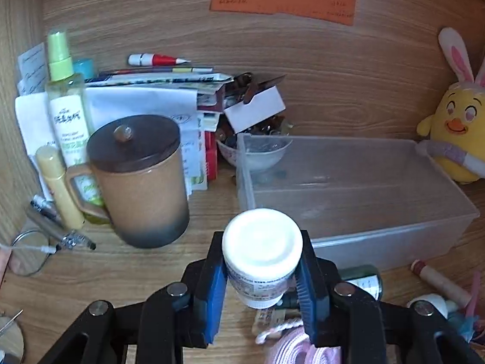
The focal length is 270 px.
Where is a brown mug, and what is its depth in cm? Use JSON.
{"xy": [136, 163], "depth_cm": 19.0}
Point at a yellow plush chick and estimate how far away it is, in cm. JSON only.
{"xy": [467, 126], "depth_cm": 33.4}
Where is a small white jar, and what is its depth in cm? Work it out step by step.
Position in the image: (262, 241)
Edges: (223, 240), (293, 271)
Size in the image = √((293 − 223)² + (271 − 240)²) = 77 px
Real size ≈ 2.7 cm
Distance = focal length × real size ÷ size in the image = 270 × 2.7 ÷ 77 = 9.5 cm
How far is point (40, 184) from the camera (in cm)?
26.4
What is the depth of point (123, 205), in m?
0.21
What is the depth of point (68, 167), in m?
0.21
